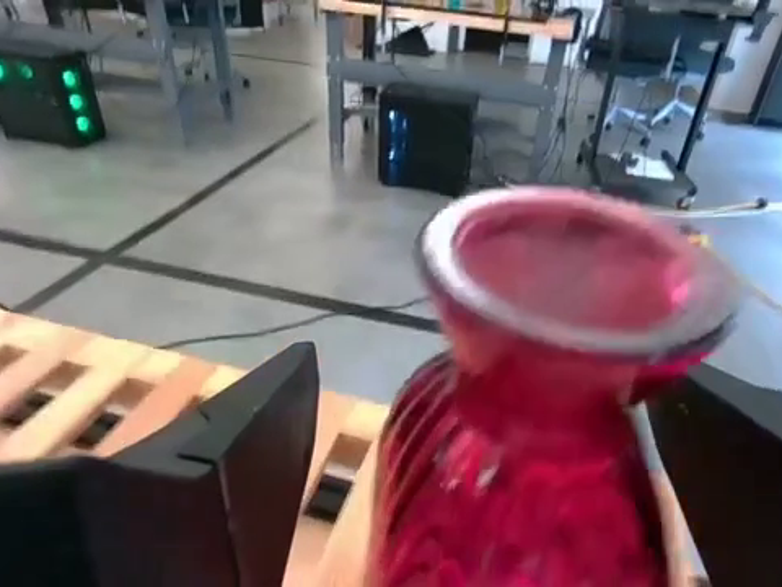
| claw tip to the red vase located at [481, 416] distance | 29 millimetres |
